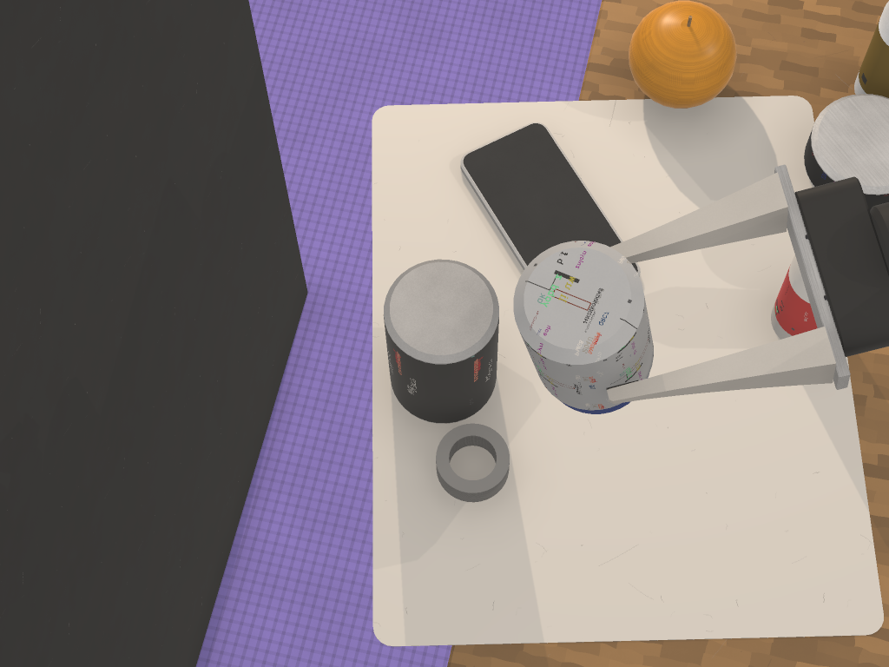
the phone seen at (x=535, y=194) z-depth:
115.2 cm
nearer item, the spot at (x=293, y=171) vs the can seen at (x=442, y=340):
the can seen at (x=442, y=340)
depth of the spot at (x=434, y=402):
104.8 cm
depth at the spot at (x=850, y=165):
112.8 cm
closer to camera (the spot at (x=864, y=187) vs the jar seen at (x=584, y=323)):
the jar seen at (x=584, y=323)
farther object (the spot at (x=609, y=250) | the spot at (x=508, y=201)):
the spot at (x=508, y=201)
